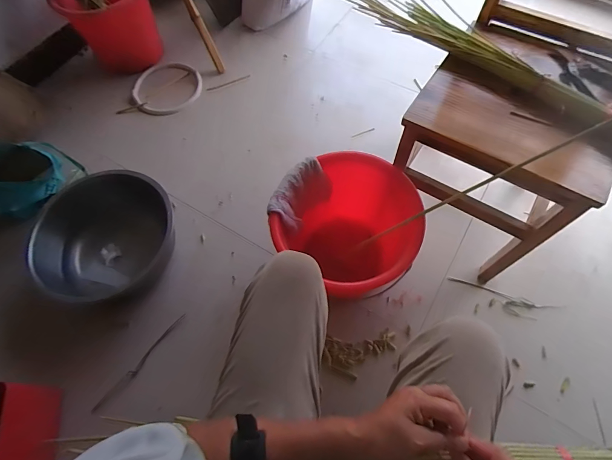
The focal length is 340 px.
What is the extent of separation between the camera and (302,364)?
0.515 meters

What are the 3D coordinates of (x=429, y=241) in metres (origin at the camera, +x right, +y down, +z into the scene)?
(0.364, 0.033, 1.014)

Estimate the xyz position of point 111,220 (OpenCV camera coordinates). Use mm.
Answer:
(-638, -31, 1125)

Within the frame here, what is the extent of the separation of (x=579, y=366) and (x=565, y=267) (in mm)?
262

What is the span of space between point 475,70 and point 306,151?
62.1cm

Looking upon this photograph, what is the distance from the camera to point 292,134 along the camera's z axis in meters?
1.221

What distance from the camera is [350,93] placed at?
4.348 feet

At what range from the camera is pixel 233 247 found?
106.0 cm

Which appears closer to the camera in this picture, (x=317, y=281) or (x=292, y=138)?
(x=317, y=281)

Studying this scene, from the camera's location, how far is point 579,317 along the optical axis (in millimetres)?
918

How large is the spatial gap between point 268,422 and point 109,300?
2.591 ft

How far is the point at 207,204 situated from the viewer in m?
1.141

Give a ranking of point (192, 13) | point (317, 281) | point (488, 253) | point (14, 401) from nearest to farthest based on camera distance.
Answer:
point (317, 281), point (14, 401), point (488, 253), point (192, 13)

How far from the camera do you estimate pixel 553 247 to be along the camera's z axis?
3.244ft

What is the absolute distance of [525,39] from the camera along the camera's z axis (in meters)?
0.768

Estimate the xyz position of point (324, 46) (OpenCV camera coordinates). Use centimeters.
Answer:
(7.5, -74.8, 140.1)

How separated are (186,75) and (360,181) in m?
0.932

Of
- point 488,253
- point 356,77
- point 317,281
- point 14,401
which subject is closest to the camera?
point 317,281

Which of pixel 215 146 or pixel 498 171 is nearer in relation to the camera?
pixel 498 171

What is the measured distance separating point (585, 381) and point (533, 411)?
0.505ft

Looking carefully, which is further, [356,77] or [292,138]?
[356,77]

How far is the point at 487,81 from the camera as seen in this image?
2.340 feet

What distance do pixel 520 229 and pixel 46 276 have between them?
126.3cm
